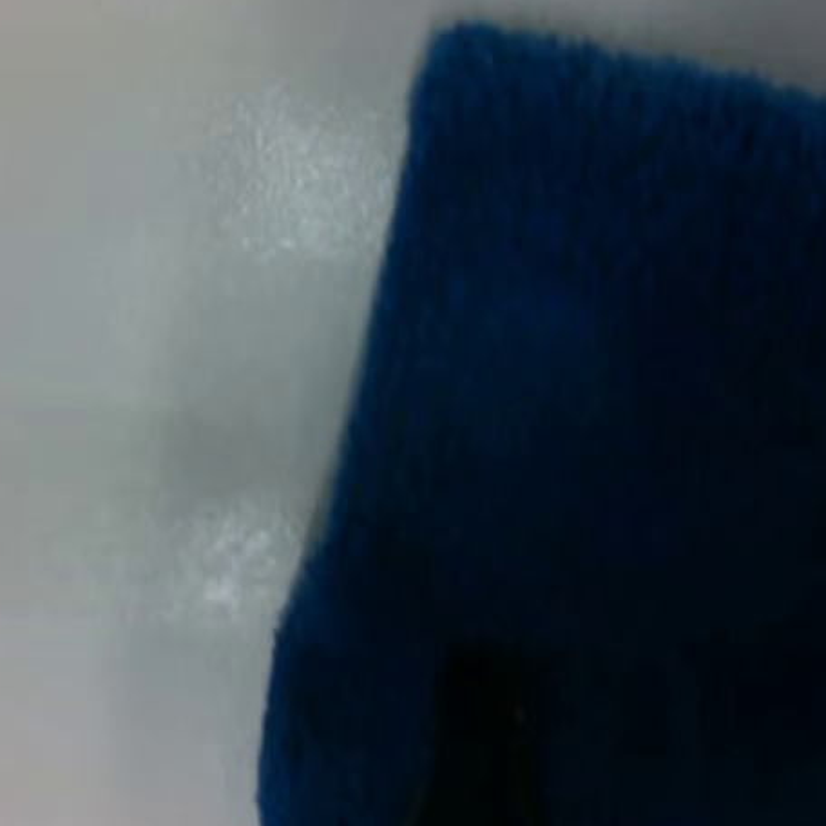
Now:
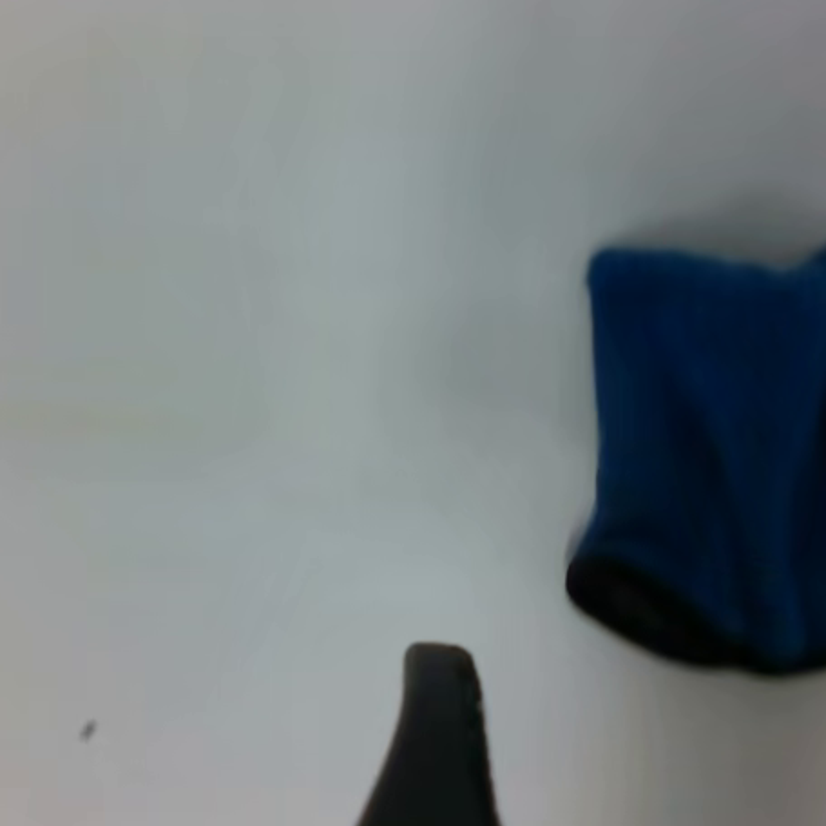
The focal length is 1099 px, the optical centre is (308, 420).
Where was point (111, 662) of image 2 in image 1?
out of view
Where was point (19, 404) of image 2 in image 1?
out of view
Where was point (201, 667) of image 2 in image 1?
out of view
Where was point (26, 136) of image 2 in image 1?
out of view
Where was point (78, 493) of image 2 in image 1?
out of view
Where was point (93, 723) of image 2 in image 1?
out of view
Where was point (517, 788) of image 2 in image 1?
out of view
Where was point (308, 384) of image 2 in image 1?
out of view
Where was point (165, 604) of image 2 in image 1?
out of view
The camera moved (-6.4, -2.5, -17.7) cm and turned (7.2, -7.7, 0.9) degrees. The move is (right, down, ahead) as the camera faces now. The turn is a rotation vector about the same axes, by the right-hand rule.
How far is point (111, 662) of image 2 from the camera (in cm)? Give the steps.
Match in image 1: out of view, so can't triangulate
Estimated depth ≈ 32.8 cm
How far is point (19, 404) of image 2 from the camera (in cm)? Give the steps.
Match in image 1: out of view, so can't triangulate
Estimated depth ≈ 31.4 cm
